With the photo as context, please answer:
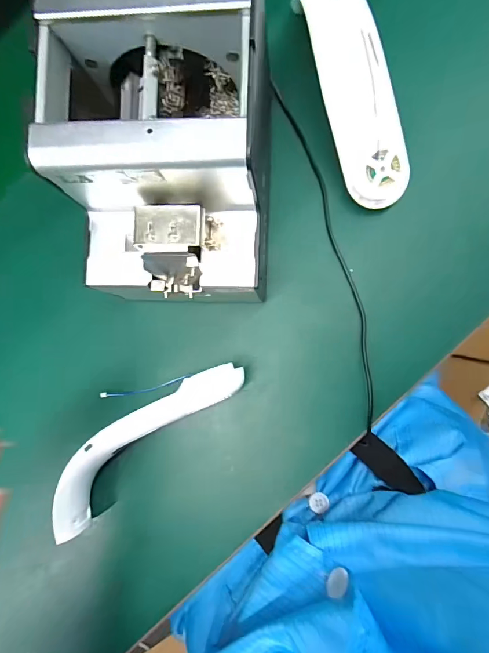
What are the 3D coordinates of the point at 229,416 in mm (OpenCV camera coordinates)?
(-13, 81, 342)

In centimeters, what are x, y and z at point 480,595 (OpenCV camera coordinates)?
(13.8, 15.7, 21.5)

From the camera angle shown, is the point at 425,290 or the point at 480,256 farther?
the point at 425,290

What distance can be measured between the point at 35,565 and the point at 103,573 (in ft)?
0.20

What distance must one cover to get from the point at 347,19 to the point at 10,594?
0.56m

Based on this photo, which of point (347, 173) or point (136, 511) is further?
point (136, 511)

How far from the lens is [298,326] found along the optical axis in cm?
34.2

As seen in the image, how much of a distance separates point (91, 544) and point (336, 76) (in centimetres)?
46.8

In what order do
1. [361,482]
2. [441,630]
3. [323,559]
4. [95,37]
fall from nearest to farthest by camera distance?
[441,630] < [95,37] < [323,559] < [361,482]

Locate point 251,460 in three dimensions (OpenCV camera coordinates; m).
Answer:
(0.007, 0.124, 0.352)

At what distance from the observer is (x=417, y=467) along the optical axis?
1.228ft

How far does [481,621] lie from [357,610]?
6.8 centimetres

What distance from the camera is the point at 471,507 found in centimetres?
31.8

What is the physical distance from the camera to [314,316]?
0.34 meters

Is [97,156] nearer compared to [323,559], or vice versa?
[97,156]

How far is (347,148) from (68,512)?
1.233 ft

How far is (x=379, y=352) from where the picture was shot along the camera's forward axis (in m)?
0.43

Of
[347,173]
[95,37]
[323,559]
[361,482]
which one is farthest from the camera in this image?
[361,482]

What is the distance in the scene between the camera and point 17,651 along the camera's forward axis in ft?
1.11

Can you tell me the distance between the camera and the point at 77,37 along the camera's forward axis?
239 millimetres

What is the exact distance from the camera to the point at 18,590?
0.35m

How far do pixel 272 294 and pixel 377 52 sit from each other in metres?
0.20

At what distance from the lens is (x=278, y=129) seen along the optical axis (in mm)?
347
